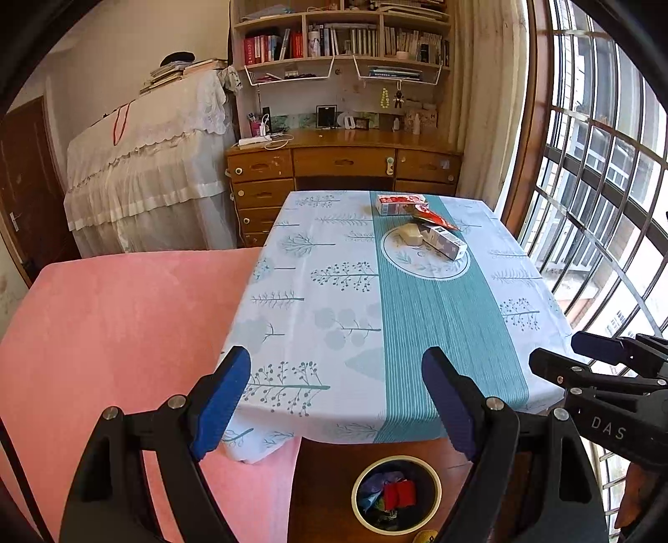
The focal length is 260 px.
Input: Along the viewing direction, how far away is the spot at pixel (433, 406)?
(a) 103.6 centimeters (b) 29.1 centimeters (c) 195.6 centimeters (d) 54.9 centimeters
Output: (b)
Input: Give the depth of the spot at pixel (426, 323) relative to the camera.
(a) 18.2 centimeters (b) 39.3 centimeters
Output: (b)
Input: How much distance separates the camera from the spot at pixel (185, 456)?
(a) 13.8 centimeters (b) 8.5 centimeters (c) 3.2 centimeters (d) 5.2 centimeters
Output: (d)
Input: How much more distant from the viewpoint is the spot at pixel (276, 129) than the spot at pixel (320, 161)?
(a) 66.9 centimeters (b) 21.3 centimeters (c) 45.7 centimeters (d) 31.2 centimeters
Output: (d)
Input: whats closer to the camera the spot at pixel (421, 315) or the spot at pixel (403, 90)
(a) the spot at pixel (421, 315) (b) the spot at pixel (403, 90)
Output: (a)
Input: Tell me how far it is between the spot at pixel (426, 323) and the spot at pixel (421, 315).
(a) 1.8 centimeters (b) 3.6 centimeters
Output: (a)
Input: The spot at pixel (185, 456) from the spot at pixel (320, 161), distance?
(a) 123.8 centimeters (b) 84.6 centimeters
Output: (a)
